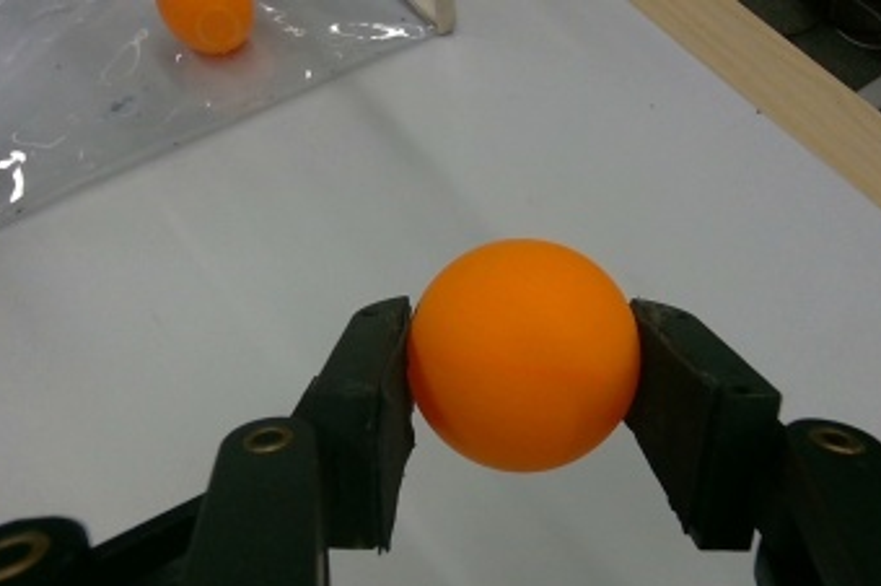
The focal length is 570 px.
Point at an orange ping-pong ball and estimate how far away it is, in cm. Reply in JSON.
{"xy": [522, 346], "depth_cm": 7.5}
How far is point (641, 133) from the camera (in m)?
0.279
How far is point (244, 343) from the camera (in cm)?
20.8
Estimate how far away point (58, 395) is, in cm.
19.1
